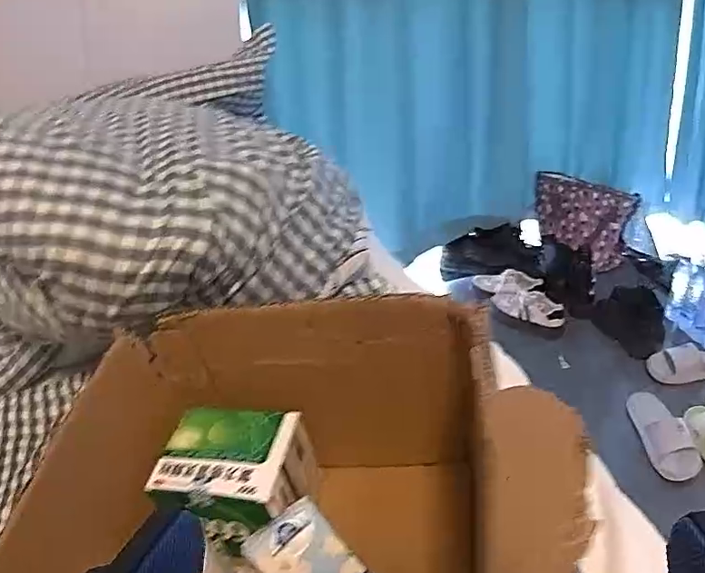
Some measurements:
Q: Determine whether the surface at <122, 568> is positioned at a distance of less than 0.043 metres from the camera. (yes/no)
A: no
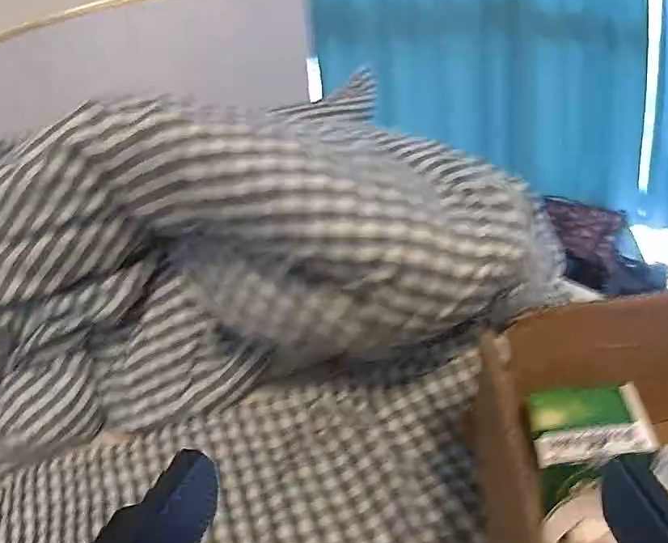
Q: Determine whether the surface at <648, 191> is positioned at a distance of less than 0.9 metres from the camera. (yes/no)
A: no
